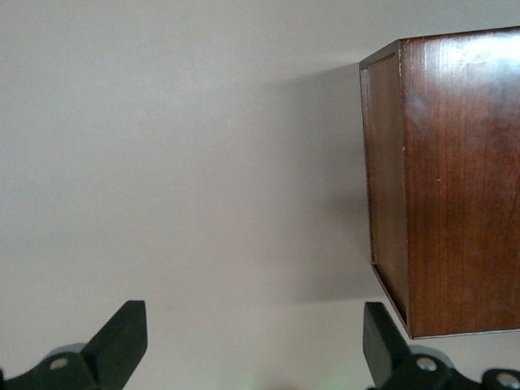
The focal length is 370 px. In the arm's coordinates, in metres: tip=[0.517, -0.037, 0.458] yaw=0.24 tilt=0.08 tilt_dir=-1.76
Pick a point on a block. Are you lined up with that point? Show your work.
Block: at (471, 114)
Where the gripper would land: (280, 174)
Offset right in the picture ≈ 0.209 m
Offset up in the picture ≈ 0.091 m
Picture right, in the arm's axes = (cos(yaw), sin(yaw)) = (cos(0.24), sin(0.24)) = (0.971, 0.238)
Picture up, in the arm's axes = (-sin(yaw), cos(yaw)) = (-0.238, 0.971)
Move = offset right * picture right + offset up * picture up = 0.209 * (0.971, 0.238) + 0.091 * (-0.238, 0.971) = (0.181, 0.138) m
Target = tip + move = (0.517, -0.037) + (0.181, 0.138) = (0.698, 0.101) m
Length of the move = sqrt(0.181^2 + 0.138^2) = 0.228 m
Lined up (within 0.02 m)? 0.228 >= 0.02, so no
